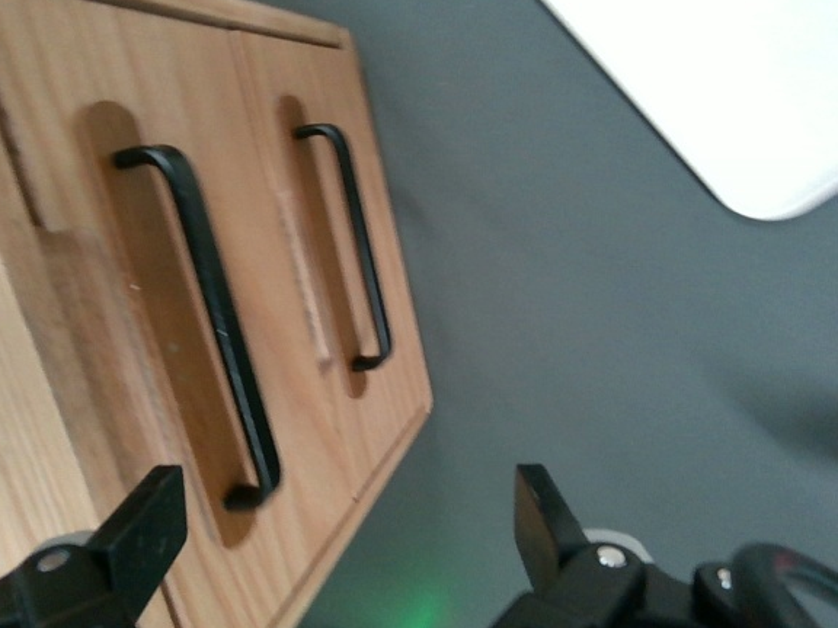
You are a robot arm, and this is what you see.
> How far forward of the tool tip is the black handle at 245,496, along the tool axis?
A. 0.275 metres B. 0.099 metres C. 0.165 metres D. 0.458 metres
B. 0.099 metres
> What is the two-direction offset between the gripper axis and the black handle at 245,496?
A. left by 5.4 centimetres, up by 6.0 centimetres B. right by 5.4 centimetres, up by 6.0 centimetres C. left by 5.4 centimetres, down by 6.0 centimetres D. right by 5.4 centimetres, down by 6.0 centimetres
C. left by 5.4 centimetres, down by 6.0 centimetres
